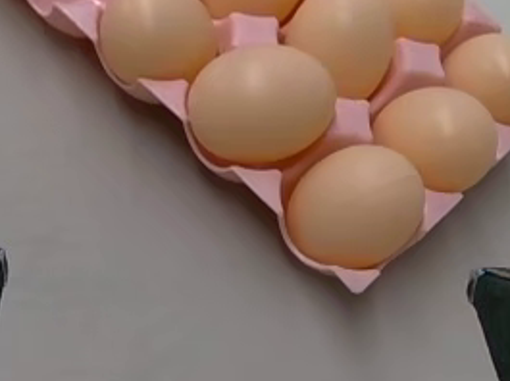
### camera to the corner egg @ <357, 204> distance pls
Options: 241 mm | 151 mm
241 mm

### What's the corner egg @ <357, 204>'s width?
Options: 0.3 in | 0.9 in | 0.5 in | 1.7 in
1.7 in

